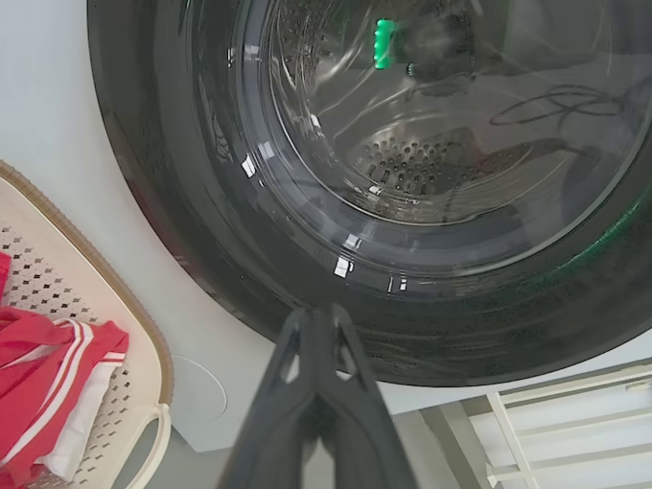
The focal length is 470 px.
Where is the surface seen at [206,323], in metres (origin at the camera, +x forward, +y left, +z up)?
(0.452, 0.114, -0.076)

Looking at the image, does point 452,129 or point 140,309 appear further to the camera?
point 140,309

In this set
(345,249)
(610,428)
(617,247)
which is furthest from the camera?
(610,428)

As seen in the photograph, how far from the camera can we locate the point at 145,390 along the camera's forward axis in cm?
42.3

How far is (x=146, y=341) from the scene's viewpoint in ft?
1.414

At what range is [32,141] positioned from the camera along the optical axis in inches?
15.07

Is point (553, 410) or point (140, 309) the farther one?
point (553, 410)

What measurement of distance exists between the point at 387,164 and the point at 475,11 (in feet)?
0.394

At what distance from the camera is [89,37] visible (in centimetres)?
29.7

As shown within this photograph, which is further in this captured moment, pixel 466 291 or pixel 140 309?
pixel 140 309

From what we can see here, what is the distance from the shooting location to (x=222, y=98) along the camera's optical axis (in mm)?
318

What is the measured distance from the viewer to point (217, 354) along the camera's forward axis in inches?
18.58

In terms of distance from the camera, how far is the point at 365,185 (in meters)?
0.371

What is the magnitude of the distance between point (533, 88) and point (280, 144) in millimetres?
182

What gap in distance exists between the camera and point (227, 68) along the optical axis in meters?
0.316

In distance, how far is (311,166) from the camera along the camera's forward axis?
14.50 inches

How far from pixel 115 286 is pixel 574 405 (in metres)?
1.205

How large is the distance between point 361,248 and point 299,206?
2.38 inches

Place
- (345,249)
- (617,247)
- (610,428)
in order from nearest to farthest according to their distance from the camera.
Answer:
(617,247)
(345,249)
(610,428)

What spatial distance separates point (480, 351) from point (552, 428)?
3.600ft

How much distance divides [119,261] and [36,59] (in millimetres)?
179

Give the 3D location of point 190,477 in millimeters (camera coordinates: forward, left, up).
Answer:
(565, 162, -280)

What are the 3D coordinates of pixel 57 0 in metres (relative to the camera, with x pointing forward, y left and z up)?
(0.317, 0.187, 0.170)
